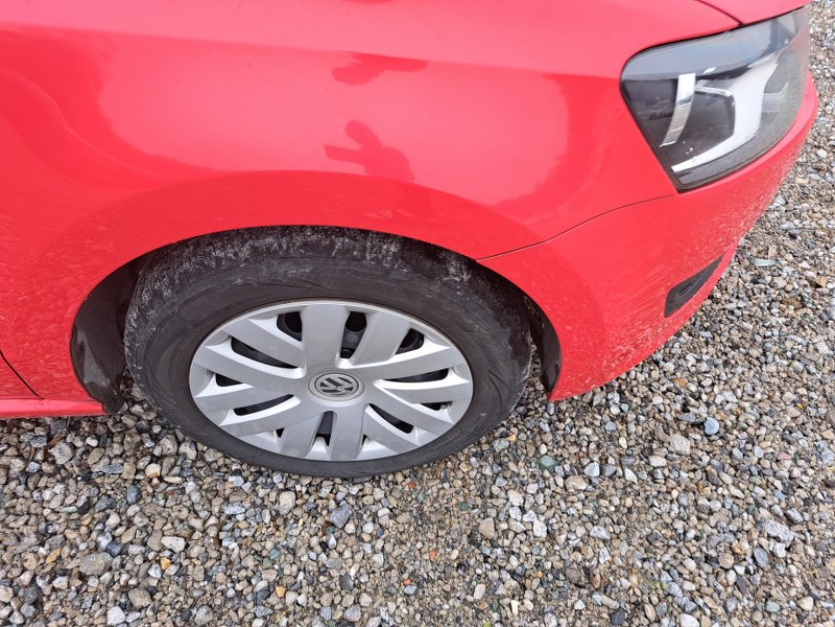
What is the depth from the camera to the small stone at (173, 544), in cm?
99.7
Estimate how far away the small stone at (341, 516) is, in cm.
101.0
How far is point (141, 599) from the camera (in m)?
0.93
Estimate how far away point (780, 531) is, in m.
0.98
